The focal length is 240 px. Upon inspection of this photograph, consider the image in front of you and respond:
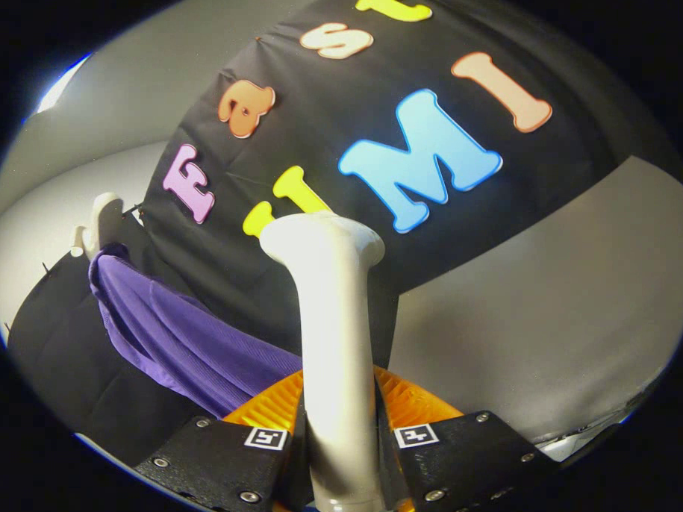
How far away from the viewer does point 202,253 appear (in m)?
0.964

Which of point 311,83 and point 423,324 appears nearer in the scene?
point 423,324

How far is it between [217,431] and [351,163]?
67.8 cm

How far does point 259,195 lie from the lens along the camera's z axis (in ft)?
2.549

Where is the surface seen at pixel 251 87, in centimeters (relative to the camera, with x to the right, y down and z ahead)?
(-29.6, -65.0, 58.6)

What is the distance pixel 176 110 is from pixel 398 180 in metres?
2.522

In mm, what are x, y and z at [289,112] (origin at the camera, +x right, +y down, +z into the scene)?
(-152, -495, 602)

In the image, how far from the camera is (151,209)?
0.962m

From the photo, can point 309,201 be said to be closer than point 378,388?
No

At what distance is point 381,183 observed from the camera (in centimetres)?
62.3

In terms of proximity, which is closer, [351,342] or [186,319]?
[351,342]

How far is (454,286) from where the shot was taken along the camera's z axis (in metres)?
0.347

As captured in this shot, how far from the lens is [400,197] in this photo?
2.048 ft

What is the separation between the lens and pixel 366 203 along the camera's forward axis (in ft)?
2.187

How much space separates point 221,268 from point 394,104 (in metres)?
0.954

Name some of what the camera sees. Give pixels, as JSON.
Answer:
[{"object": "white hanger", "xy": [95, 224]}]

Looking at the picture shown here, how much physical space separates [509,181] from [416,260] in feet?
1.220

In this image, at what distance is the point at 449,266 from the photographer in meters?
0.662
